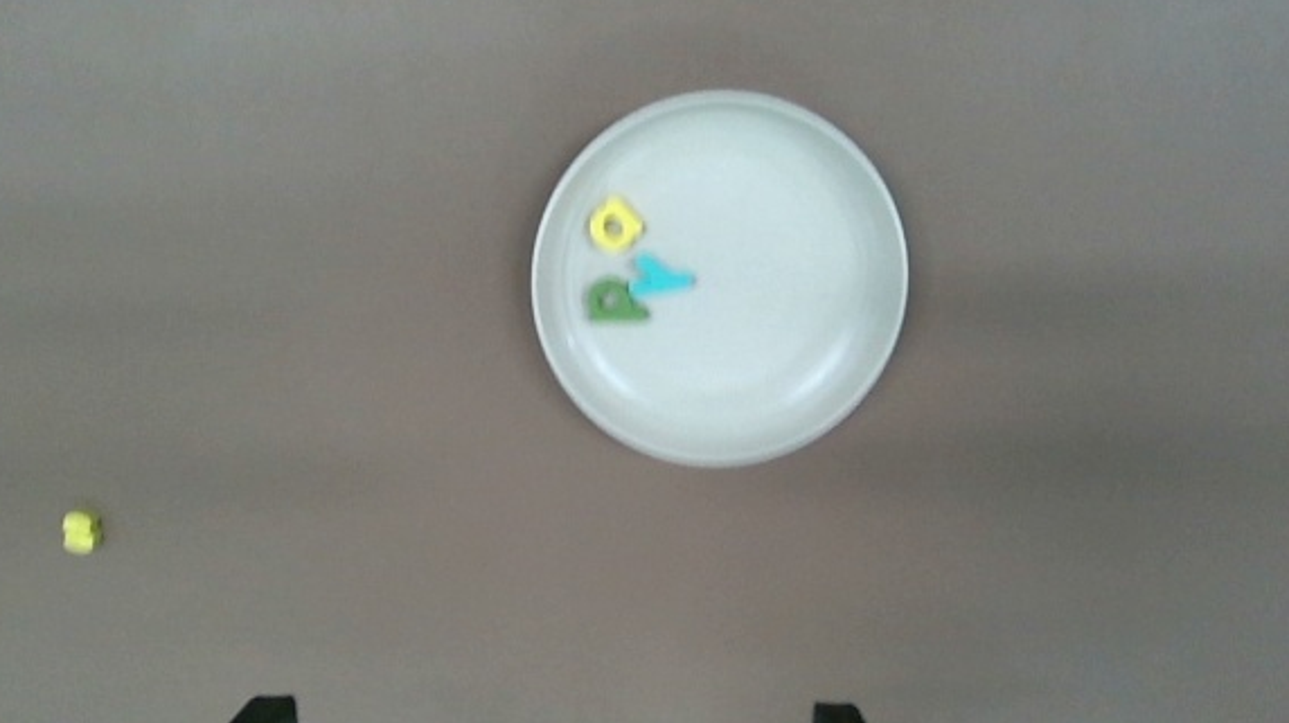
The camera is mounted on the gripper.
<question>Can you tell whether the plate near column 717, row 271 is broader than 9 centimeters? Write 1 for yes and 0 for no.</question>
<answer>1</answer>
